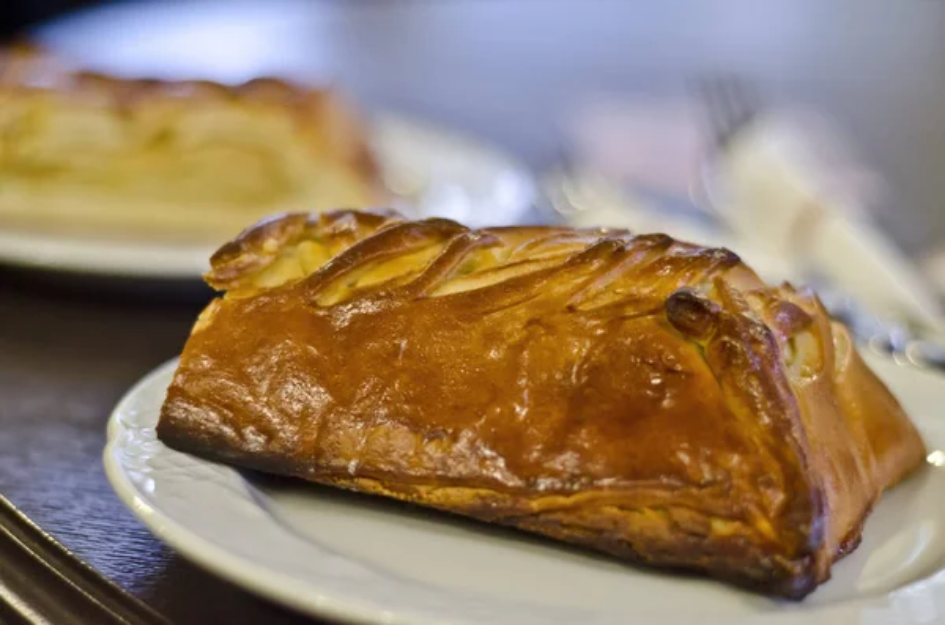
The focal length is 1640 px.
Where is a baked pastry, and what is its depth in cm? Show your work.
Pixel: (548, 389)
Opposite edges: (196, 326), (920, 458)
Apparent size = √((920 - 196)² + (458 - 326)²) = 736 px
Real size ≈ 14.0 cm
Depth = focal length × real size / apparent size = 1640 × 14.0 / 736 = 31.2 cm
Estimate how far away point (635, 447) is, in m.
0.30
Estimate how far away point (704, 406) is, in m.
0.30
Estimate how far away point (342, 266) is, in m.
0.33
